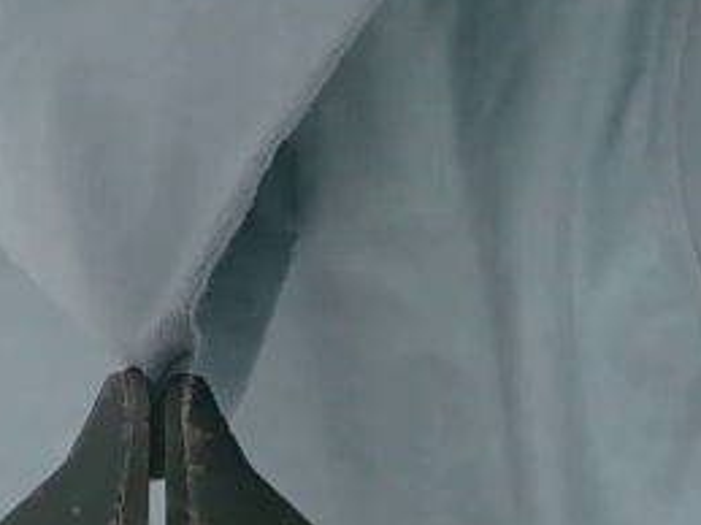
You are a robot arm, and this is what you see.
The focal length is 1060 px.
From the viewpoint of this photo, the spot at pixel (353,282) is 33.7 cm away.
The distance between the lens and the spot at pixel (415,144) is 32.6 cm.
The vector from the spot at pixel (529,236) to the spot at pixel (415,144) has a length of 4.4 cm.
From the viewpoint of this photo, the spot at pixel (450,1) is 31.4 cm away.
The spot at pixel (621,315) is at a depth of 31.7 cm.
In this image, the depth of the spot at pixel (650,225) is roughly 31.5 cm.
